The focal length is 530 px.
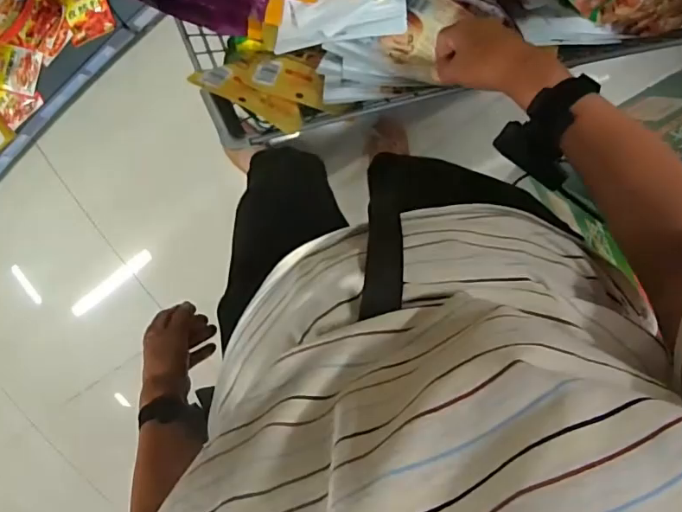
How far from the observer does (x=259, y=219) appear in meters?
0.844

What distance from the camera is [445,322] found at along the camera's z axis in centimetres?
28.0

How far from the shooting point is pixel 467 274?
1.117ft

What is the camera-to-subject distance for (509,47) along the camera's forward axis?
431 mm

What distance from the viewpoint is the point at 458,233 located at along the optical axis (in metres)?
0.377

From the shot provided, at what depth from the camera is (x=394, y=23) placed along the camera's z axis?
1.833 feet

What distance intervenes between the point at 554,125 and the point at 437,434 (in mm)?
294

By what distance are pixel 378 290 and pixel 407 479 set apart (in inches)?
6.39

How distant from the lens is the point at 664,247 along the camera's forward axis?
12.84 inches

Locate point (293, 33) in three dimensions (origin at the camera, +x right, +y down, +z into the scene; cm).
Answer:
(-5.5, -26.9, 60.3)

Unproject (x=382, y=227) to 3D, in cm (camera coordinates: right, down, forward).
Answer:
(3.1, -2.1, 39.4)

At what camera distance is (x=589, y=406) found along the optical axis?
0.171 m

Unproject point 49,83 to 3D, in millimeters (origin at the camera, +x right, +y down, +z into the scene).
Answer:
(-702, -405, 1094)

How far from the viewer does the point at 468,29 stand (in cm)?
45.3
